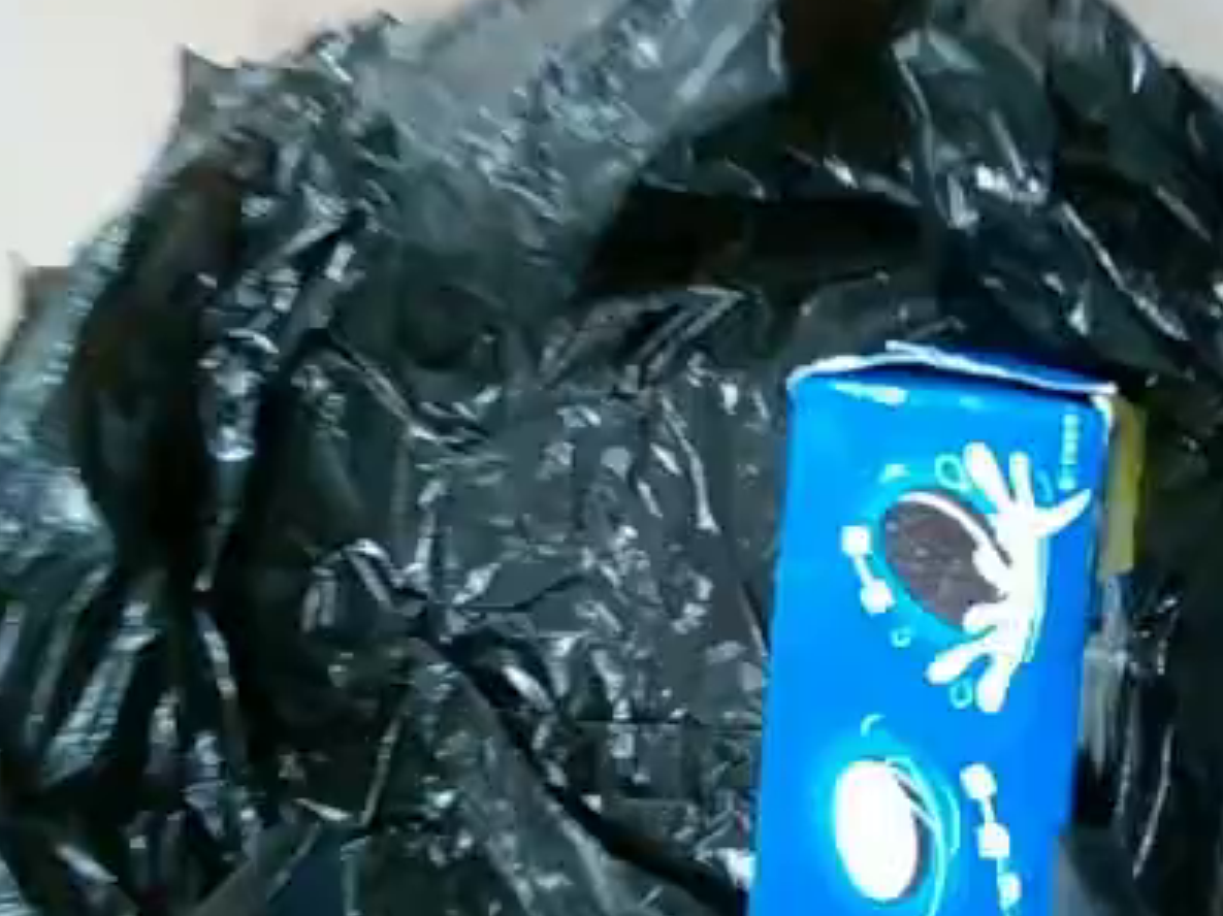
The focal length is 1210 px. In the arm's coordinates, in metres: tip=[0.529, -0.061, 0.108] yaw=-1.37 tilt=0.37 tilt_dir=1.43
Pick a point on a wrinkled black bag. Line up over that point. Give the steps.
Wrinkled black bag: at (360, 499)
Going straight down, the gripper lands at: (814, 762)
Gap right in the image ≈ -0.142 m
Gap up in the image ≈ 0.039 m
Image right, in the arm's axes = (cos(yaw), sin(yaw)) = (cos(-1.37), sin(-1.37)) = (0.199, -0.980)
Image up, in the arm's axes = (-sin(yaw), cos(yaw)) = (0.980, 0.199)
Move = gap right × image right + gap up × image up = -0.142 × (0.199, -0.980) + 0.039 × (0.980, 0.199) = (0.010, 0.147) m
New position = tip + move = (0.529, -0.061) + (0.010, 0.147) = (0.539, 0.086) m
Length of the move = √(0.010² + 0.147²) = 0.147 m
Lined up before moving (within 0.02 m)? 0.147 ≥ 0.02, so no
